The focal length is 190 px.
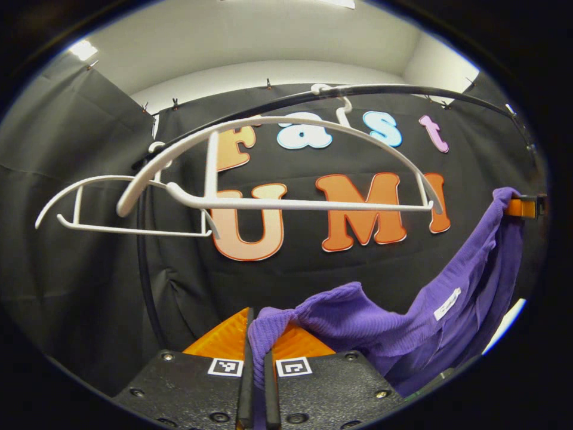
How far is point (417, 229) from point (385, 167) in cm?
30.8

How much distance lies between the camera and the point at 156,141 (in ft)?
2.499

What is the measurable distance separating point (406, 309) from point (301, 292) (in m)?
0.468

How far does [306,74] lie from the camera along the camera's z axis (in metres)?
1.173

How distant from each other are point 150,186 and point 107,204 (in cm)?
25.9

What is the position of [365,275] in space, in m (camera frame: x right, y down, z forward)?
(0.297, 0.248, 0.630)

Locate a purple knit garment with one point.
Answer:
(416,316)

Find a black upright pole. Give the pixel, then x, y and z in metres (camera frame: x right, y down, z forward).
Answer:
[142, 263], at (-0.258, 0.101, 0.264)

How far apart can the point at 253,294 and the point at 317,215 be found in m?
0.414

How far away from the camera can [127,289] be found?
48.0cm

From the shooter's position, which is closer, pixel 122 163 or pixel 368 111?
pixel 122 163

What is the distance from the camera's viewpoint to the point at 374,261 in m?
0.636

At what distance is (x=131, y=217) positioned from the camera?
1.920 ft

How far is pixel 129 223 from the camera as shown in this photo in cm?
56.7

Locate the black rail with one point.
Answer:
[387, 91]

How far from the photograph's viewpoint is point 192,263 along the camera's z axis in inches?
28.13

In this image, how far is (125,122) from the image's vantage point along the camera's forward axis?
0.536m

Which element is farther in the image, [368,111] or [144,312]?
[368,111]

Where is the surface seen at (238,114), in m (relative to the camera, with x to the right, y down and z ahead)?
(-0.063, -0.161, 0.229)
